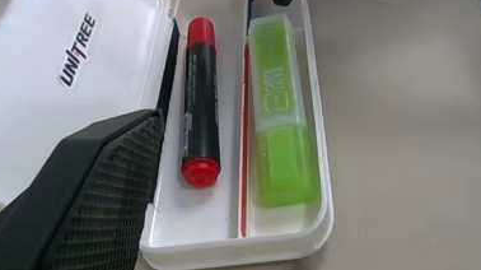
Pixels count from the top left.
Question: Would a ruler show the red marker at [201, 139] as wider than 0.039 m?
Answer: no

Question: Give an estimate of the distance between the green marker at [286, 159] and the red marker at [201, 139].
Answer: 0.045 m

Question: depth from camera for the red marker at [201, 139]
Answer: 0.247 m

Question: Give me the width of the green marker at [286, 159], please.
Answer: 0.024 m

